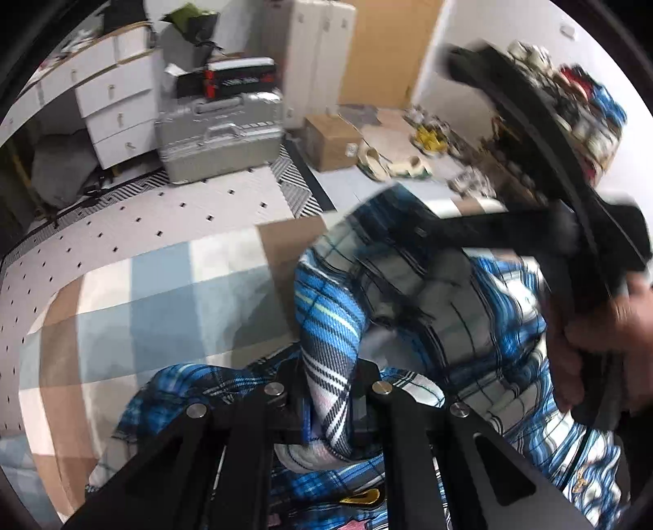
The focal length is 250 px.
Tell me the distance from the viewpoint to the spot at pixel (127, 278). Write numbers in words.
one hundred seventy-five millimetres
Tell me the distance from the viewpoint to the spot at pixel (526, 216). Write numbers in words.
seventy-seven millimetres
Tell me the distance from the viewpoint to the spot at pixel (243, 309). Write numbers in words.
one hundred ninety-four millimetres
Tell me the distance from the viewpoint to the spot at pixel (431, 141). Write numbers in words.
one thousand one hundred forty-three millimetres
